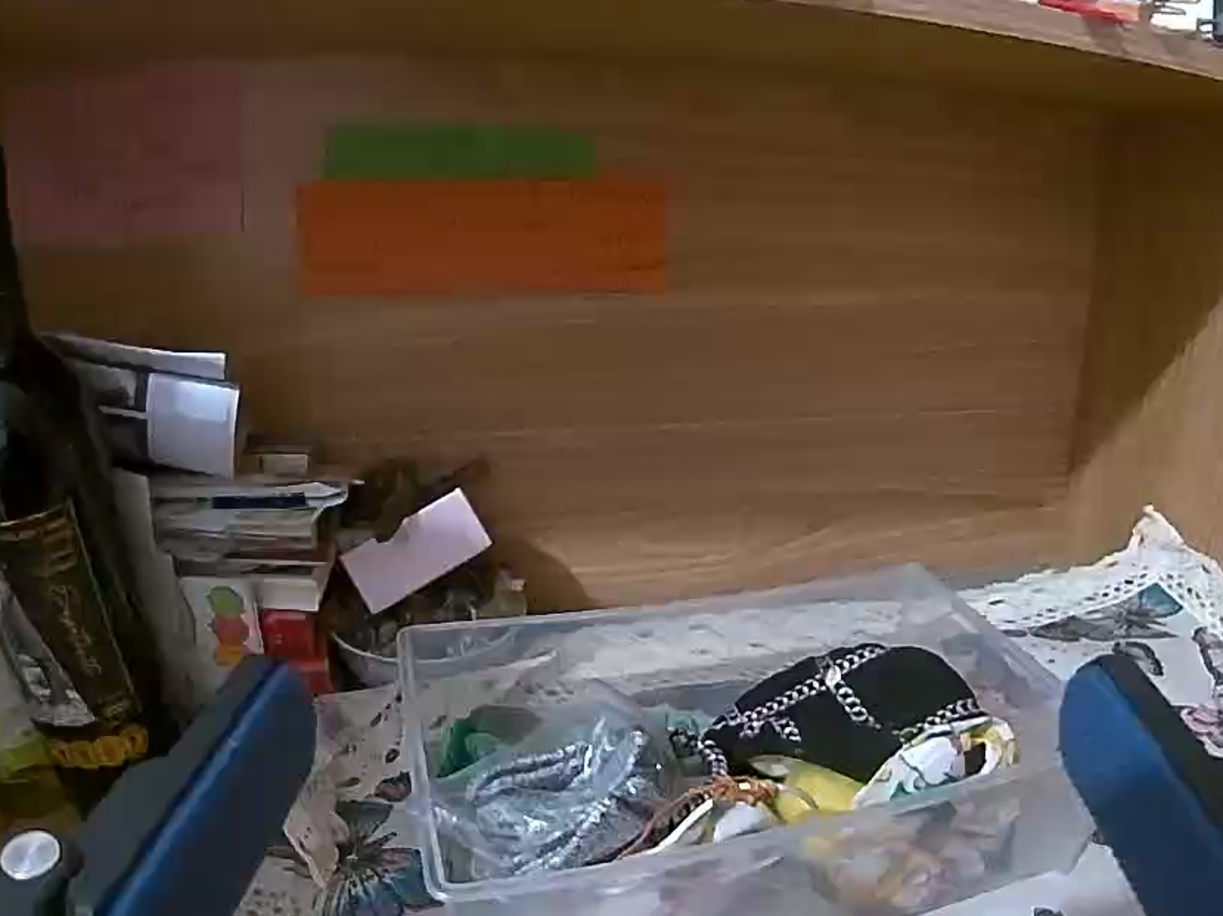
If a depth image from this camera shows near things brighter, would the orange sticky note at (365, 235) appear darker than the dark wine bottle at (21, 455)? yes
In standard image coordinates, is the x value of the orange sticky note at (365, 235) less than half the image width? yes
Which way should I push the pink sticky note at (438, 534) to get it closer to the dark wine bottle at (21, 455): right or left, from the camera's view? left
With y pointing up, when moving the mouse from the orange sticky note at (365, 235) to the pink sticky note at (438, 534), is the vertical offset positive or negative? negative
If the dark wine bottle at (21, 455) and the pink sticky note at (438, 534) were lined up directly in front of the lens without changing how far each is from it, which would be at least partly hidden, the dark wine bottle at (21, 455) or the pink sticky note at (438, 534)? the pink sticky note
